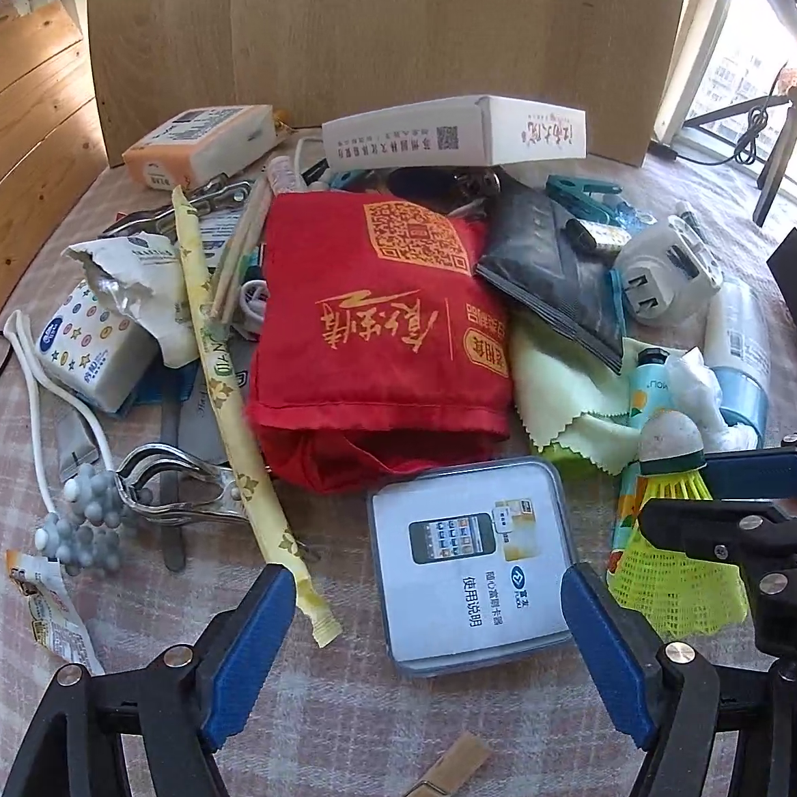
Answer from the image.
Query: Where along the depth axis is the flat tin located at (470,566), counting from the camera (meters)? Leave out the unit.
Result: 0.122
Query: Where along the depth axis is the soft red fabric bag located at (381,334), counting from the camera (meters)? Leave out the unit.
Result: 0.115
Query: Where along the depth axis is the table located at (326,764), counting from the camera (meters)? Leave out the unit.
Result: 0.117
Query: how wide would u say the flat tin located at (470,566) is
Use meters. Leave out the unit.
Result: 0.060
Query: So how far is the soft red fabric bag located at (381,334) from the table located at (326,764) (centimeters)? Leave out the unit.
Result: 14.6
